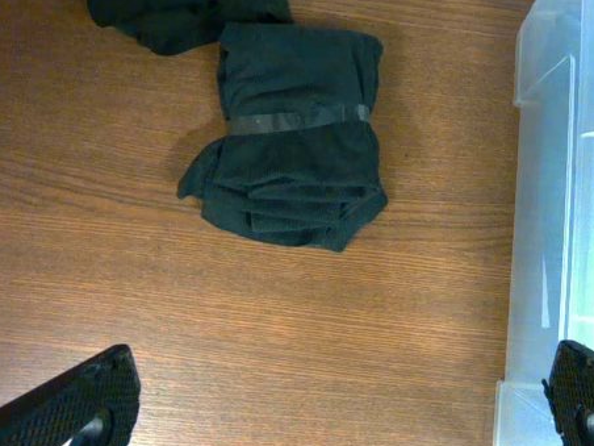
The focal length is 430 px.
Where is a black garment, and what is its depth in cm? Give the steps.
Location: (287, 186)
Opposite edges: (277, 244), (300, 28)
Apparent size = √((300 - 277)² + (244 - 28)²) = 217 px
True size ≈ 15.1 cm
Depth = focal length × true size / apparent size = 430 × 15.1 / 217 = 29.9 cm
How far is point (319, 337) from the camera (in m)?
0.313
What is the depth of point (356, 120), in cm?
28.8
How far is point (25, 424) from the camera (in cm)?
6.3
